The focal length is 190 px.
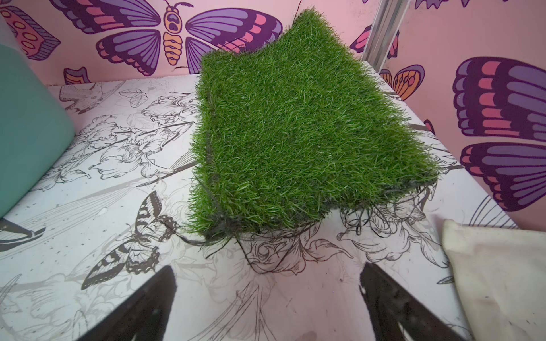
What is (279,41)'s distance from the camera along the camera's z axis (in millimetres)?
356

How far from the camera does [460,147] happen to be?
271 mm

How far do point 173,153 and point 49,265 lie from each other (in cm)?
14.3

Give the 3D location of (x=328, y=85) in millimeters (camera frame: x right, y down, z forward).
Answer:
(81, -101, 254)

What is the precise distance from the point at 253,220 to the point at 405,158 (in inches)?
5.79

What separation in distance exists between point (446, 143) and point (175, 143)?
0.40 metres

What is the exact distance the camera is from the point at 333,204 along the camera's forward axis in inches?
6.73

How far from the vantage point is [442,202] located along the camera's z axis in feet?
0.66

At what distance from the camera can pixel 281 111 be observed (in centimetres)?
24.4

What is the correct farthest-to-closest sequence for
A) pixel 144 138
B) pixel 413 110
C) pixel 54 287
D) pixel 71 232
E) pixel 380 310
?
pixel 413 110 > pixel 144 138 > pixel 71 232 > pixel 54 287 > pixel 380 310

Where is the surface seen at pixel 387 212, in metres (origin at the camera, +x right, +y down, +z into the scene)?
(0.122, 0.043, 0.196)

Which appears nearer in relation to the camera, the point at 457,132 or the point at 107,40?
the point at 457,132

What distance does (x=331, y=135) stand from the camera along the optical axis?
20.9cm

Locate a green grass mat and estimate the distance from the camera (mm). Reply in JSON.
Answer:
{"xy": [295, 133], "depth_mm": 218}

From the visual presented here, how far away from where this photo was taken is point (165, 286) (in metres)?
0.09

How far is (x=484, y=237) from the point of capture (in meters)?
0.17

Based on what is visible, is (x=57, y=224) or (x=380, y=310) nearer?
(x=380, y=310)

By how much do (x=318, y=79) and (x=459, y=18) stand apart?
200mm
